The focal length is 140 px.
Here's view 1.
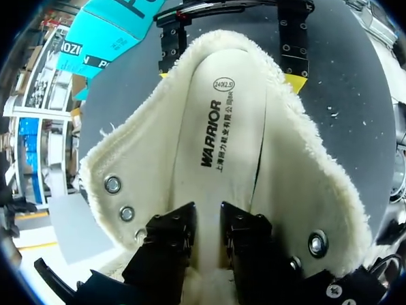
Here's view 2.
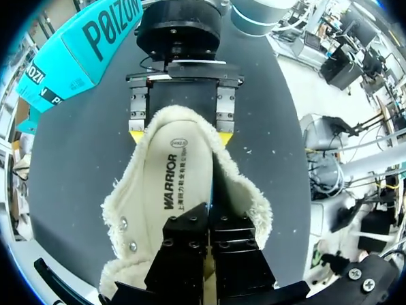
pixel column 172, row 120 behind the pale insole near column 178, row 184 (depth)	1.1 inches.
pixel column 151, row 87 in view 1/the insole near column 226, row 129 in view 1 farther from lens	Pixel column 151, row 87 in view 1.
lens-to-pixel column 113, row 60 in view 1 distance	9.1 inches.
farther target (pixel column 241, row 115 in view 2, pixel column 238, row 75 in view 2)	Pixel column 241, row 115 in view 2.
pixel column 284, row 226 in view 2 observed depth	6.6 inches.
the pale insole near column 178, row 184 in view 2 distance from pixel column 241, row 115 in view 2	5.6 inches.
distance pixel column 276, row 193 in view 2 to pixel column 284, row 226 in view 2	2.1 inches.
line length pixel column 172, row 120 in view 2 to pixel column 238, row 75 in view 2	3.6 inches.
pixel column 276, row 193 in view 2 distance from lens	7.0 inches.
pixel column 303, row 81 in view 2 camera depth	49.9 inches.
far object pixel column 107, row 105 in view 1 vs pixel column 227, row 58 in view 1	Pixel column 107, row 105 in view 1.
